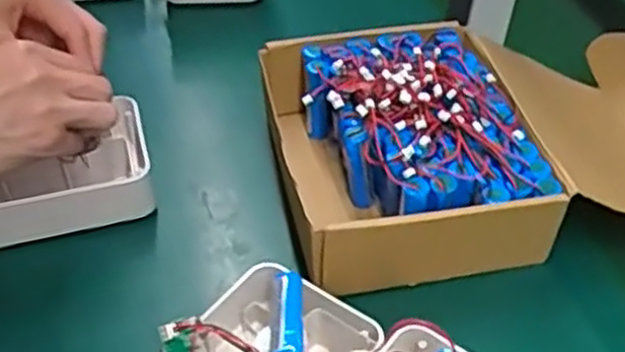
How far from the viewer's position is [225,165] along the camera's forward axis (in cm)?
61.7

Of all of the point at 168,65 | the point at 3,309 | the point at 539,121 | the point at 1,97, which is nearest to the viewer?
the point at 1,97

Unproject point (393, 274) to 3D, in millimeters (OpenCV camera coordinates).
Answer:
(54, 65, 517)

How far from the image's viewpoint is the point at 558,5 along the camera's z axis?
65.9 cm

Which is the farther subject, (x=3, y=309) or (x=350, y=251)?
(x=3, y=309)

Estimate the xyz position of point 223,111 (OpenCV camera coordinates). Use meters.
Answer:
(-0.076, -0.055, 0.680)

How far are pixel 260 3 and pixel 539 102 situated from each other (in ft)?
0.997

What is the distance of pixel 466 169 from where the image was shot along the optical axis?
1.693ft

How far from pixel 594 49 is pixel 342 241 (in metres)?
0.351

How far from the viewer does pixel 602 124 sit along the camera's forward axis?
65.9 cm

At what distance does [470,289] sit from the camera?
537 mm

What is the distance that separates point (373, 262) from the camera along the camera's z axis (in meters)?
0.506

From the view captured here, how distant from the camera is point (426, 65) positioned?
57.6 cm

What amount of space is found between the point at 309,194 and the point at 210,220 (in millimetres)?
85

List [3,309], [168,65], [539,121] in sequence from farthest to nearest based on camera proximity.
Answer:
[168,65] > [539,121] > [3,309]

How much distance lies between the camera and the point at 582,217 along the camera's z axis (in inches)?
22.10

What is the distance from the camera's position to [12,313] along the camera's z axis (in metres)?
0.541

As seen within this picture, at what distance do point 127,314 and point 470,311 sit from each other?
0.750 ft

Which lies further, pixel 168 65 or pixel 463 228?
pixel 168 65

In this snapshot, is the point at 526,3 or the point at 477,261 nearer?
the point at 477,261

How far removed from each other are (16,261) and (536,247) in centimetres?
35.9

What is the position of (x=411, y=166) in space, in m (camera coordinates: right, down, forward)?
(0.066, -0.006, 0.514)
